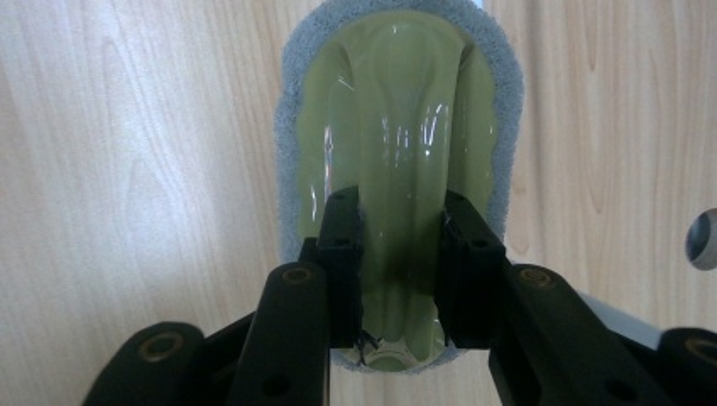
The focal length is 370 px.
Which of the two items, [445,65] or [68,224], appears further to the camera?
[68,224]

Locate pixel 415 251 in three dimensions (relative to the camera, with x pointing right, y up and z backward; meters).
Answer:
(0.015, -0.012, -0.094)

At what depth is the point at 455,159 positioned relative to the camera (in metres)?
0.108

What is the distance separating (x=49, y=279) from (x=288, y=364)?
0.203m

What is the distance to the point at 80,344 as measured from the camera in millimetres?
197

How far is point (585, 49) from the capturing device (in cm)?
23.5

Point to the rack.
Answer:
(629, 322)

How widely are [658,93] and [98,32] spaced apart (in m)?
0.343

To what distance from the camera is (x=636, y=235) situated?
0.269 meters

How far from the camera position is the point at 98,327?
0.198m

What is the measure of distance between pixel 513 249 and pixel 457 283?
0.614 ft

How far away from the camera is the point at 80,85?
178mm

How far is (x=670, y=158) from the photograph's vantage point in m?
0.265

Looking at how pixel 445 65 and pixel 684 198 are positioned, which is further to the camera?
pixel 684 198

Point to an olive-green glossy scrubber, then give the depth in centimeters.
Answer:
(393, 110), 9.0 centimeters

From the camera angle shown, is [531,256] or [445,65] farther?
[531,256]

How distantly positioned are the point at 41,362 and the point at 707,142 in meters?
0.453

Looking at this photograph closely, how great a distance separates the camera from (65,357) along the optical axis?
0.644 ft

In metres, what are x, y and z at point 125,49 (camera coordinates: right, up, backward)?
(-0.114, 0.076, -0.180)
